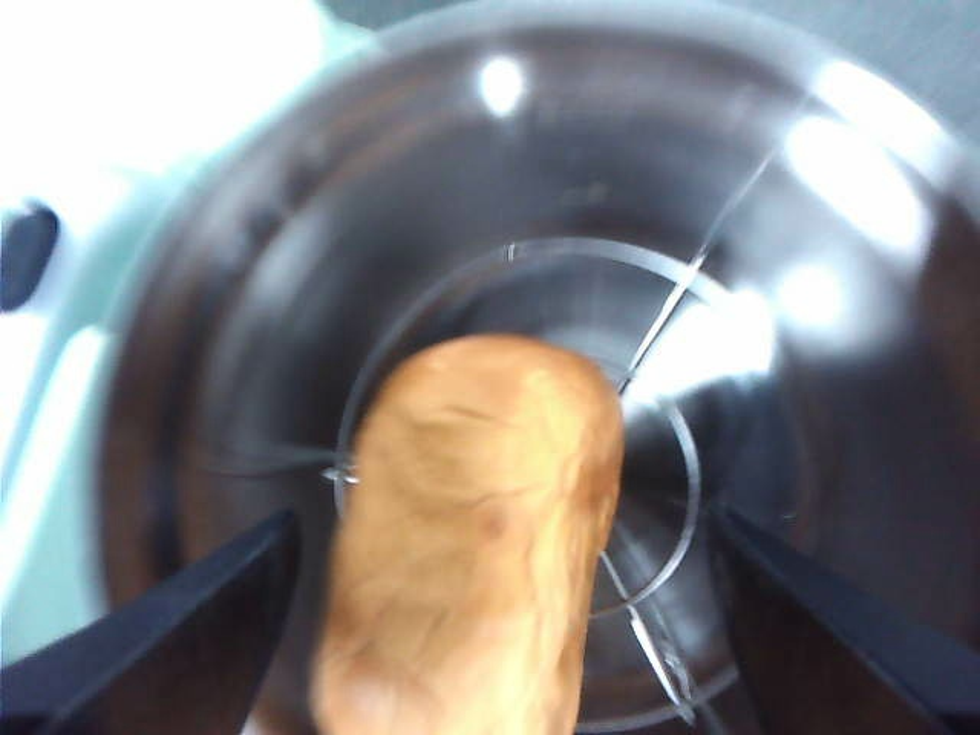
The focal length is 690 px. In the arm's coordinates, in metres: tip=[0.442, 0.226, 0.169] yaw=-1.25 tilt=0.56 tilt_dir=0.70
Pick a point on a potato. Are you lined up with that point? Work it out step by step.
Potato: pixel (476, 536)
Where the gripper would land: (507, 530)
Offset right in the image ≈ -0.003 m
Offset up in the image ≈ 0.000 m
Image right, in the arm's axes = (cos(yaw), sin(yaw)) = (cos(-1.25), sin(-1.25)) = (0.315, -0.949)
Image up, in the arm's axes = (-sin(yaw), cos(yaw)) = (0.949, 0.315)
Move = offset right * image right + offset up * image up = -0.003 * (0.315, -0.949) + 0.000 * (0.949, 0.315) = (-0.001, 0.003) m
Target = tip + move = (0.442, 0.226) + (-0.001, 0.003) = (0.441, 0.229) m
Distance to move = sqrt((-0.001)^2 + 0.003^2) = 0.003 m
Lined up (within 0.02 m)? 0.003 < 0.02, so yes
